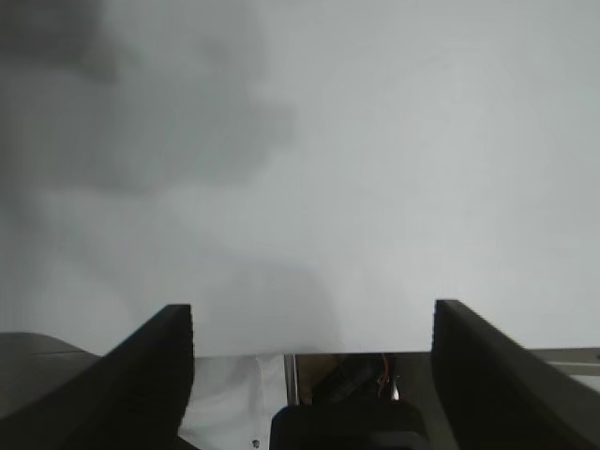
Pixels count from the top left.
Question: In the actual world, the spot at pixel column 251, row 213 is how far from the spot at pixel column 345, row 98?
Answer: 8.4 cm

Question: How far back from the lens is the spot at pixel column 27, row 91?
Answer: 25.7 cm

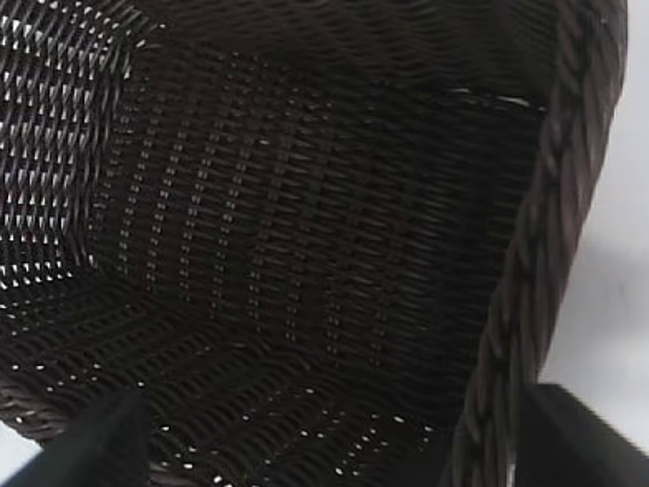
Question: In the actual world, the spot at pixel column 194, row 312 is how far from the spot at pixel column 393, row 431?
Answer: 11.4 cm

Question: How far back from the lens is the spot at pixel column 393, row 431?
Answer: 32.2 cm

